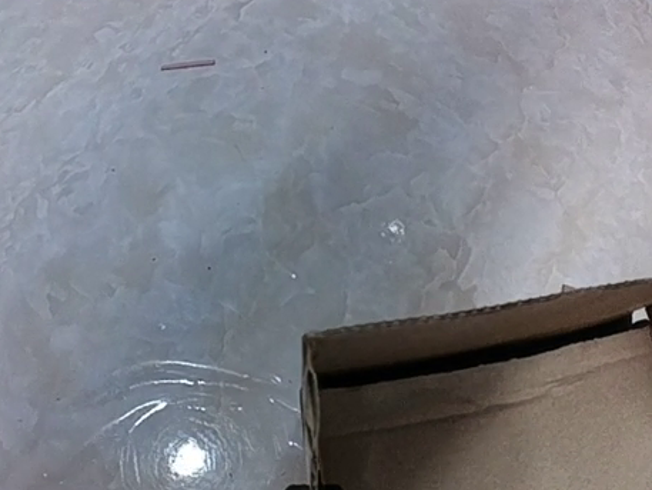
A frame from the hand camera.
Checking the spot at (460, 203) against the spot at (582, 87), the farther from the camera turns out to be the spot at (582, 87).
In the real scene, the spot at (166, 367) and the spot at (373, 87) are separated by 20 cm, point to point.
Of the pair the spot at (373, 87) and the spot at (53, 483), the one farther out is the spot at (373, 87).
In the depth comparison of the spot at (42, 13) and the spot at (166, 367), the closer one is the spot at (166, 367).
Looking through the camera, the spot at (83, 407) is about 21 cm away.
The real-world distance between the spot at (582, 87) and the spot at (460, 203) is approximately 15 cm.
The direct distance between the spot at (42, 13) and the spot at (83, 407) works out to 31 cm.
